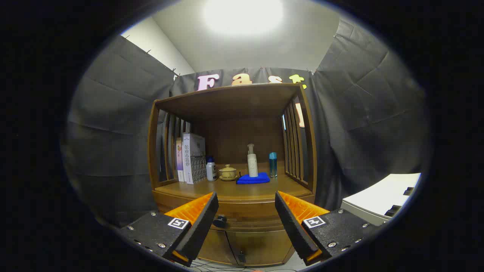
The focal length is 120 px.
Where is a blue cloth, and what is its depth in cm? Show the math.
Position in the image: (246, 180)
Edge pixels: (237, 180), (268, 177)
Apparent size = √((268 − 237)² + (180 − 177)²) = 31 px
Physical size ≈ 13.3 cm
Distance = focal length × physical size / apparent size = 120 × 13.3 / 31 = 51.5 cm
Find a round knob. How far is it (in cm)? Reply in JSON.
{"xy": [221, 221], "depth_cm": 27.6}
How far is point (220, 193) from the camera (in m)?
0.363
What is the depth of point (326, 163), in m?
1.058
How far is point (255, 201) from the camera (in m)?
0.302
